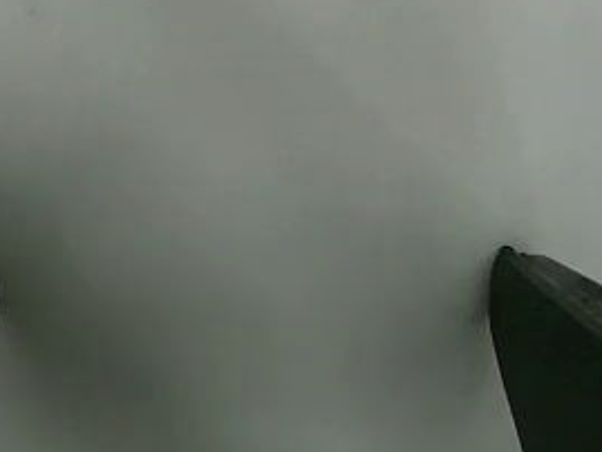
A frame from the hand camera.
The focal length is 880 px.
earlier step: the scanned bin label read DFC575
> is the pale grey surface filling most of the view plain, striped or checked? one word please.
plain
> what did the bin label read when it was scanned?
it read DFC575
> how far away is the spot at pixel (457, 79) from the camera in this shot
roughly 14.2 cm
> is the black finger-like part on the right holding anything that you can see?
no, nothing can be seen held by it.
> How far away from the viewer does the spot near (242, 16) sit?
roughly 13.1 cm
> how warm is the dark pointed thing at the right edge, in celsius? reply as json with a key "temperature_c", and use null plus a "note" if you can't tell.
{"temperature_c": null, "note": "can't tell temperature from a photo"}
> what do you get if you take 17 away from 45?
45 minus 17 is 28.
